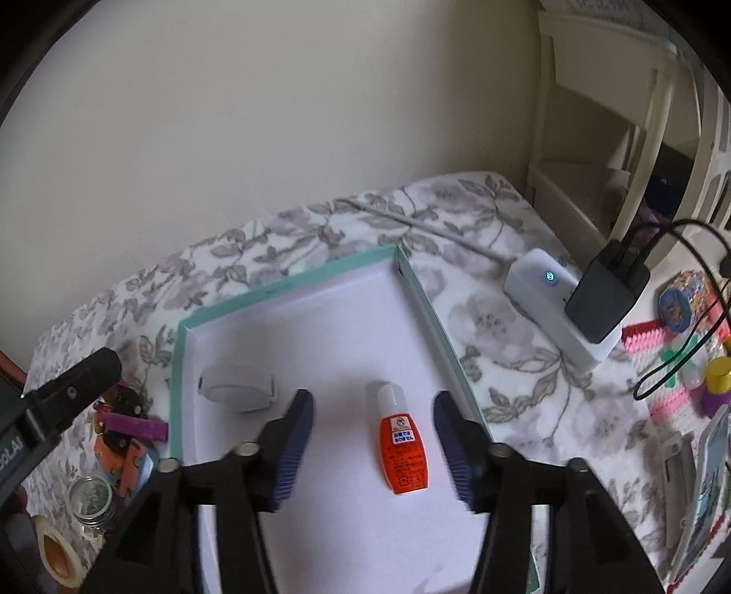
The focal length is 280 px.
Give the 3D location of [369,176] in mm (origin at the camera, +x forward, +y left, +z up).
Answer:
(357, 1, 205)

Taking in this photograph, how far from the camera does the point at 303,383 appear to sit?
0.216 metres

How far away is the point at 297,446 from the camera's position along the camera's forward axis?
0.089 meters

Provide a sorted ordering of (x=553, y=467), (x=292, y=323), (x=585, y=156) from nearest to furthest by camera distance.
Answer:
(x=553, y=467)
(x=292, y=323)
(x=585, y=156)

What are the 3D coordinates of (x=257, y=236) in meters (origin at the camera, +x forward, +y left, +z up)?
(0.337, 0.148, 0.112)

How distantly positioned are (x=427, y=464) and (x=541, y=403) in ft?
0.329

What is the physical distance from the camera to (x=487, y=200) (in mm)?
314

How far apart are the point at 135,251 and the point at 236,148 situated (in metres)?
0.260

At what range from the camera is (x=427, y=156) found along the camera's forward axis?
345mm

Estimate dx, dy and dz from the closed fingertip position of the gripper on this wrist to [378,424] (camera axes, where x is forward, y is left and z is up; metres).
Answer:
(0.062, -0.004, -0.036)

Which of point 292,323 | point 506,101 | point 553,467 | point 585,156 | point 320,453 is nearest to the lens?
point 553,467

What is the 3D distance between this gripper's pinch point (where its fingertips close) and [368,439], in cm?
7.3

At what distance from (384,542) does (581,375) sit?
19.9cm

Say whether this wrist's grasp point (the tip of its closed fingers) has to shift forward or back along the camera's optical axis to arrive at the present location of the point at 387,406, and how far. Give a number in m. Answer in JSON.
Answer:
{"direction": "forward", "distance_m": 0.051}

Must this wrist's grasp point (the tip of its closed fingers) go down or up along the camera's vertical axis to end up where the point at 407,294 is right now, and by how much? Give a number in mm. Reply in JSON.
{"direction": "up", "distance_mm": 62}

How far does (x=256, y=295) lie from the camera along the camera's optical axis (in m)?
0.246

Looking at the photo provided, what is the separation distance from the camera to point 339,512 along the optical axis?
160mm

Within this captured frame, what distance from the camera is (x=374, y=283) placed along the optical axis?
0.853ft

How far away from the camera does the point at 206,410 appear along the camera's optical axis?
0.699 feet

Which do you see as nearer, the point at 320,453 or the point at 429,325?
the point at 320,453

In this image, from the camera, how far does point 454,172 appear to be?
0.369m

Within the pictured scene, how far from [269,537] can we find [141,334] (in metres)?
0.300

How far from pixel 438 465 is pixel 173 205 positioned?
1.504 feet

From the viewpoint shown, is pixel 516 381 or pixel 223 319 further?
pixel 223 319

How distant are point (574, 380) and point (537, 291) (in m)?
0.081

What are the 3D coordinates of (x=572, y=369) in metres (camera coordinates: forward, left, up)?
(0.188, -0.167, -0.039)

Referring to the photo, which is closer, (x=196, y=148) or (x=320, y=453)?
(x=320, y=453)
